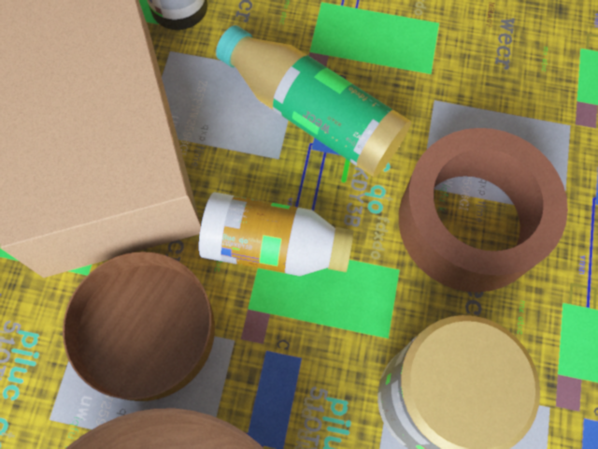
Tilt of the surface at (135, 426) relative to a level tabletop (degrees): 78
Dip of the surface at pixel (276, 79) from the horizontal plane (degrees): 36
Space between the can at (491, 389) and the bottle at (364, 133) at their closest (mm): 126
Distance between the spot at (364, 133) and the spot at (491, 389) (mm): 202
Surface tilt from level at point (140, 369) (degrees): 0
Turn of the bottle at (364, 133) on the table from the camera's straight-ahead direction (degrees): 55
